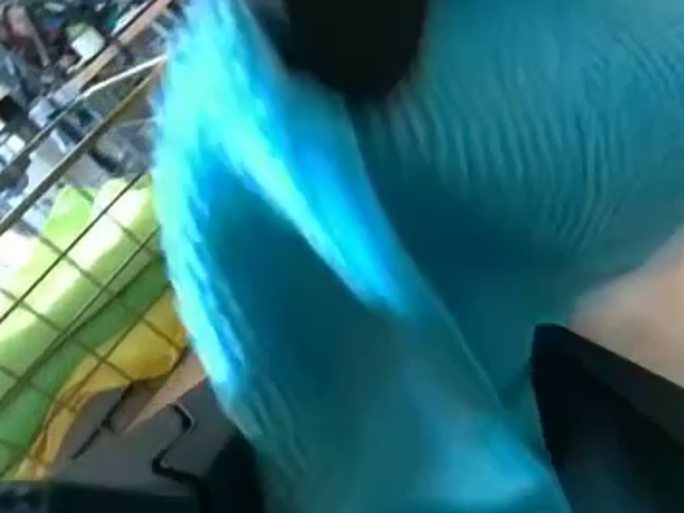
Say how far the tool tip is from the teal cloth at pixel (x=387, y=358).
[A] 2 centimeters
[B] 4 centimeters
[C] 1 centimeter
[B]
